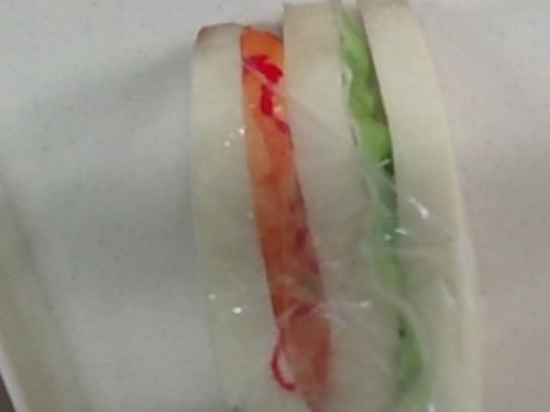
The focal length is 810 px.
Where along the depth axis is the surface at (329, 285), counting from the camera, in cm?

13 cm.

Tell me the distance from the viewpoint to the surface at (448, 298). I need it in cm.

13 cm.

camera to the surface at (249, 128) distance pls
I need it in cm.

14 cm.

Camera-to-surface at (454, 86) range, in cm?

18 cm.

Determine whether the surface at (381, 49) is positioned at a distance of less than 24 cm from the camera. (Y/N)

Y.

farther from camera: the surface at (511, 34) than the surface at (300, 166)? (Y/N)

Y.

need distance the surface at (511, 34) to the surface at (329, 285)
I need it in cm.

8 cm.

